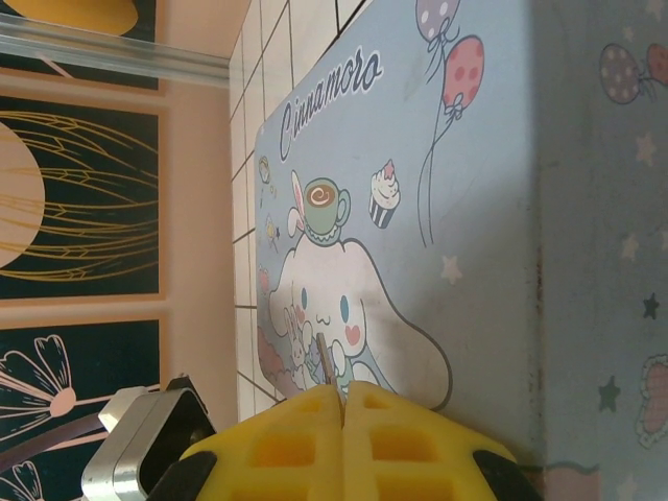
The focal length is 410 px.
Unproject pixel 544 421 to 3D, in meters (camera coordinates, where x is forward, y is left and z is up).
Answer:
(0.063, -0.032, -0.026)

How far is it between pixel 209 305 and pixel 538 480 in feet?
2.26

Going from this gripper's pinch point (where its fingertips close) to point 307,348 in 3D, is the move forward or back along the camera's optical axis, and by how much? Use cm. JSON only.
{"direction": "forward", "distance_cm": 6.5}

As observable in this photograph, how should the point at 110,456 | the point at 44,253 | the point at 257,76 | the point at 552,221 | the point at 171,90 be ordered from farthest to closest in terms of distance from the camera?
the point at 171,90, the point at 44,253, the point at 257,76, the point at 110,456, the point at 552,221

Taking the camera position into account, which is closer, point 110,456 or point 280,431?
point 280,431

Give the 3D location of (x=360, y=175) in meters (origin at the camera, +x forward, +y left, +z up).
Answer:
(0.115, -0.007, 0.022)

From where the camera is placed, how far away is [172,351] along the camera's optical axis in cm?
67.6

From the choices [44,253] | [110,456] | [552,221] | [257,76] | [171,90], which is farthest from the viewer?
[171,90]

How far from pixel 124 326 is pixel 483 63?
698 mm

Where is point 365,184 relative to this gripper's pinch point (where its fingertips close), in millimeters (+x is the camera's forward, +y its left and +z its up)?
(19, -7, 54)

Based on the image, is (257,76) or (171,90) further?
(171,90)

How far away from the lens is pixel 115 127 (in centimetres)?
67.7

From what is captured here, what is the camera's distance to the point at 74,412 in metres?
0.61

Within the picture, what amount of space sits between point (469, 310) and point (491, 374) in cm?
1.2

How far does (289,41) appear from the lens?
0.40 m

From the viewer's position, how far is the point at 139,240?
26.55 inches

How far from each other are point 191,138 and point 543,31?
0.74 m

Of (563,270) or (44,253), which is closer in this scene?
(563,270)

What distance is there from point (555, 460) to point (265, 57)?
1.636 feet

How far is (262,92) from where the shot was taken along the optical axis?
0.49 m

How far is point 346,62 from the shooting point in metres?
0.12

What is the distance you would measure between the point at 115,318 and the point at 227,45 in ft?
1.60

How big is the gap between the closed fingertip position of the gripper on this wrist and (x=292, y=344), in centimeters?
8.2

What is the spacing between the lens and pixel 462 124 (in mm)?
77

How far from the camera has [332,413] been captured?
2.95 inches

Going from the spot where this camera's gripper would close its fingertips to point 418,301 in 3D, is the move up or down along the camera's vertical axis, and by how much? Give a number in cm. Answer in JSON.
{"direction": "up", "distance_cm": 2.4}

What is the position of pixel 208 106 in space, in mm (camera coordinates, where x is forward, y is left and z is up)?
(743, 227, 268)
